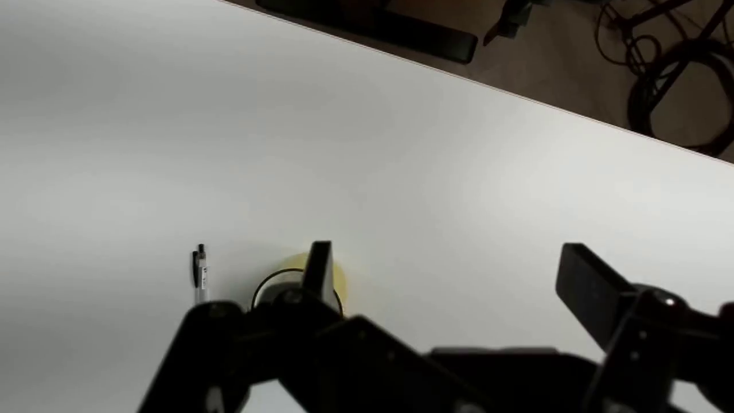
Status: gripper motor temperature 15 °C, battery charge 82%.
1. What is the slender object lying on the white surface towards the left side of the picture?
It appears to be a pen with a dark tip and a clear or pale barrel.
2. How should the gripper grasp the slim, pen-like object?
Gently, across its narrow barrel.
3. How far is the point at (296,261) from the spot at pixel (260,225)? Answer in a sentence.
The distance from the point at (296,261) to the spot at pixel (260,225) is 2.4 inches.
4. depth of the point at (296,261)
Answer in a sentence.
The point at (296,261) sits 20.2 inches from the camera.
5. Estimate how far from the lens the spot at pixel (485,310) is. Answer in a sentence.
Looking through the camera, the spot at pixel (485,310) is about 20.1 inches away.
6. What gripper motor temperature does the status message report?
The reported gripper motor temperature is 15 °C.
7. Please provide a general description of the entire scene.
A broad white surface fills most of the view, with a slim writing instrument and a round, yellow-edged item near the bottom left. Black gripper parts extend in from the lower edge. Beyond the far edge of the surface, dark equipment and coiled cable are visible on the floor.
8. I'd like the distance from the camera to the spot at pixel (593,393). Answer in a sentence.
Relative to the camera, the spot at pixel (593,393) sits at a depth of 2.9 inches.
